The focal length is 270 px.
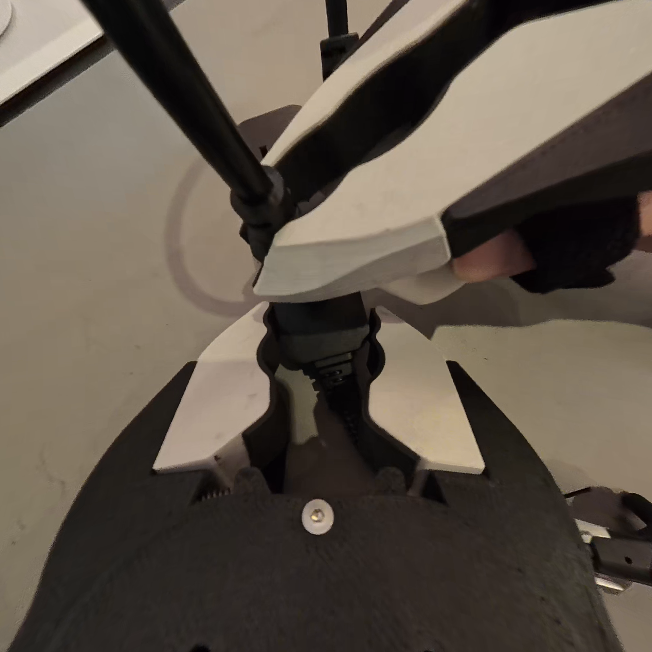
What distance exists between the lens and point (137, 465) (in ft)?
0.20

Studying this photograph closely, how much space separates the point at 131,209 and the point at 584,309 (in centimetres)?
26.4

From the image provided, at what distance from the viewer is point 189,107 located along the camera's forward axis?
0.143 feet

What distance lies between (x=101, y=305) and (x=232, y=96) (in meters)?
0.16

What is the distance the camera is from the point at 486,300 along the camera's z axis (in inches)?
5.90

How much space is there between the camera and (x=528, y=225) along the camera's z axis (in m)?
0.06

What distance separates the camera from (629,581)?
4.51 inches

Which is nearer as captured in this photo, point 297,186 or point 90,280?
point 297,186

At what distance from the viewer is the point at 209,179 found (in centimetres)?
16.8

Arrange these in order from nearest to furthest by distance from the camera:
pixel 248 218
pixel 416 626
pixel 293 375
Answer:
pixel 416 626, pixel 248 218, pixel 293 375

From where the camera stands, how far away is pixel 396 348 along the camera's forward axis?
9.7 centimetres

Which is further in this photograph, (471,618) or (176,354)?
(176,354)

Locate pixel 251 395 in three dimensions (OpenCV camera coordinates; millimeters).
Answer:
(-22, 20, 79)

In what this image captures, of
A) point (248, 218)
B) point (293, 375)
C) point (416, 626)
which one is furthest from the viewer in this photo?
point (293, 375)

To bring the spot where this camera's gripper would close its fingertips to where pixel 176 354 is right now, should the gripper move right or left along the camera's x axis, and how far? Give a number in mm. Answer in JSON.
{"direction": "left", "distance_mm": 78}

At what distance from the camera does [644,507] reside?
0.12 metres

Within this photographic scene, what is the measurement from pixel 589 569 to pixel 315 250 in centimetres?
7.9

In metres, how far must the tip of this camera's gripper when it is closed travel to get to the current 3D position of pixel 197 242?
0.09

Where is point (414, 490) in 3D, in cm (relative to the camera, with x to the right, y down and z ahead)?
(2.1, 4.0, 6.6)

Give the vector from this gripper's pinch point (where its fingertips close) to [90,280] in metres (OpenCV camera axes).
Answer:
(-0.131, -0.017, 0.008)

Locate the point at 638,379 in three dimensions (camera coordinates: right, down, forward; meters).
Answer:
(0.159, 0.027, 0.139)

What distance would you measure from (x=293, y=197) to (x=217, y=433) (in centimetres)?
7.3

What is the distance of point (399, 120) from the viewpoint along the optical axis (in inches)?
3.15

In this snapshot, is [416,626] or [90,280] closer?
[416,626]

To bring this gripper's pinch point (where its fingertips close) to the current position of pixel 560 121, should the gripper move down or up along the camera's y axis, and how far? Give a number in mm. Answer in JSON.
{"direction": "up", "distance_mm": 25}

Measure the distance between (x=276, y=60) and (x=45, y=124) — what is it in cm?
15.8

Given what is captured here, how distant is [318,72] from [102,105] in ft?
0.48
